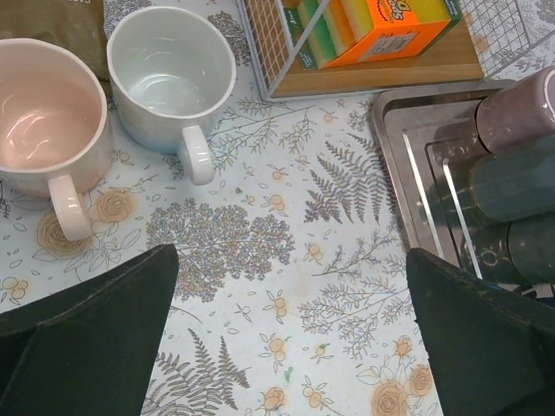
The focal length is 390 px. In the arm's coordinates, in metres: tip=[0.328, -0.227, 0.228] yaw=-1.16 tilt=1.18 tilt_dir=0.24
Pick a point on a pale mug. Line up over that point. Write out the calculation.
Pale mug: at (170, 60)
Where the gripper would land: (202, 288)
Gap right in the picture ≈ -0.046 m
Gap up in the picture ≈ 0.184 m
Picture right, in the arm's axes = (cos(yaw), sin(yaw)) = (cos(-1.16), sin(-1.16)) = (0.399, -0.917)
Picture up, in the arm's axes = (-sin(yaw), cos(yaw)) = (0.917, 0.399)
Move = gap right × picture right + gap up × picture up = -0.046 × (0.399, -0.917) + 0.184 × (0.917, 0.399) = (0.150, 0.116) m
Target = tip + move = (0.328, -0.227) + (0.150, 0.116) = (0.478, -0.111) m
Length of the move = √(0.150² + 0.116²) = 0.190 m
Lined up to begin with (within 0.02 m)? 0.190 ≥ 0.02, so no
